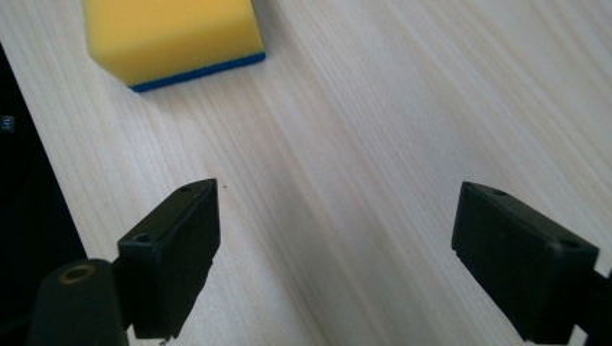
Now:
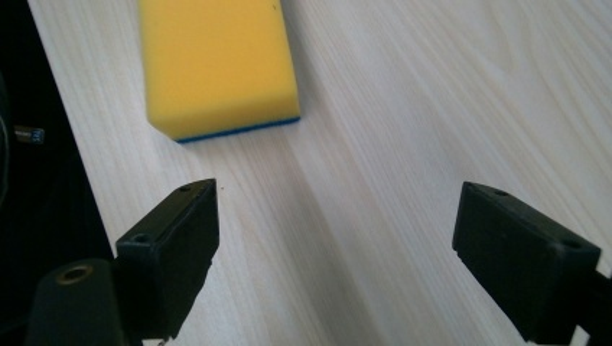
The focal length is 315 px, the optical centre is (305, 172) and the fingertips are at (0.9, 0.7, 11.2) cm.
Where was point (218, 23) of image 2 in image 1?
out of view
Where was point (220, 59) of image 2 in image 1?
out of view
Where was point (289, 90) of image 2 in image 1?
[243, 11]
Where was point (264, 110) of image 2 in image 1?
[222, 43]
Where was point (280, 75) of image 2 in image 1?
out of view
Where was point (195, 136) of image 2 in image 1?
[151, 80]
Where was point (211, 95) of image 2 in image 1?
[159, 25]
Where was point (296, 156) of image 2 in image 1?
[269, 107]
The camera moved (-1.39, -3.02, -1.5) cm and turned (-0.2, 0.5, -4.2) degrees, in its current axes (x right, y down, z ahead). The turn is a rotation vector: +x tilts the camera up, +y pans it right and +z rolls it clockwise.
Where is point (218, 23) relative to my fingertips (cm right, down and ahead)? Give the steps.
In image 1: out of view, so can't triangulate
Depth ≈ 14.7 cm
Right of the camera = (x - centre x) * depth / focal length = (218 - 305) * 14.7 / 315 = -4.1 cm
Down from the camera = (y - centre y) * depth / focal length = (23 - 172) * 14.7 / 315 = -7.0 cm
From the fingertips = (right, down, depth) - fingertips = (-4.1, -7.0, 14.7) - (0.9, 0.7, 11.2) = (-5.0, -7.7, 3.5) cm
Between the fingers? no
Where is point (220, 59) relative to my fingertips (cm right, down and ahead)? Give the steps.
In image 1: out of view, so can't triangulate
Depth ≈ 14.4 cm
Right of the camera = (x - centre x) * depth / focal length = (220 - 305) * 14.4 / 315 = -3.9 cm
Down from the camera = (y - centre y) * depth / focal length = (59 - 172) * 14.4 / 315 = -5.2 cm
From the fingertips = (right, down, depth) - fingertips = (-3.9, -5.2, 14.4) - (0.9, 0.7, 11.2) = (-4.8, -5.9, 3.2) cm
Between the fingers? no
